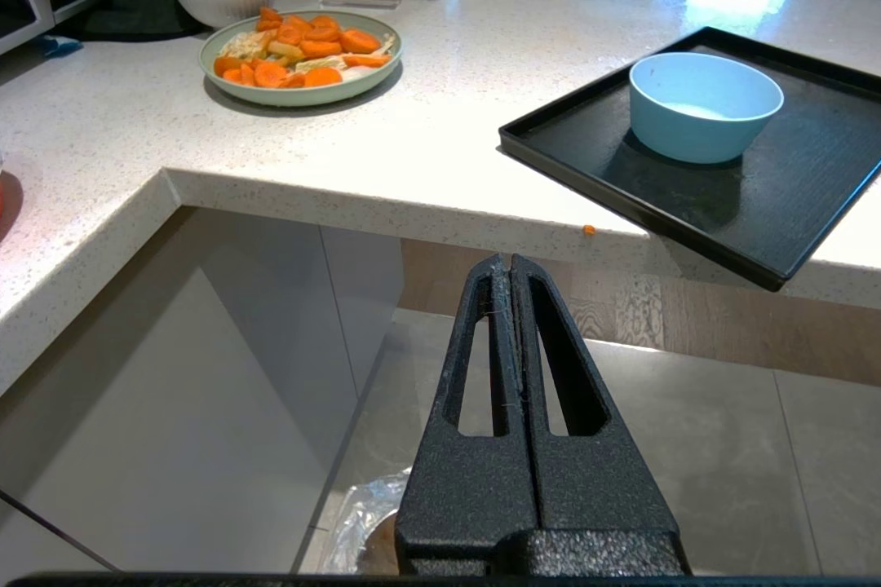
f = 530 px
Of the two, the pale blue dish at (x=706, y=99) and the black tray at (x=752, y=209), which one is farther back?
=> Ranking the pale blue dish at (x=706, y=99) and the black tray at (x=752, y=209) by depth, the farther comes out as the pale blue dish.
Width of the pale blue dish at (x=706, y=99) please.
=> The width across the pale blue dish at (x=706, y=99) works out to 0.100 m.
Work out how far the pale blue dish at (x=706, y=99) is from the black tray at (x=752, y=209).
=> The segment joining the pale blue dish at (x=706, y=99) and the black tray at (x=752, y=209) has a length of 0.140 m.
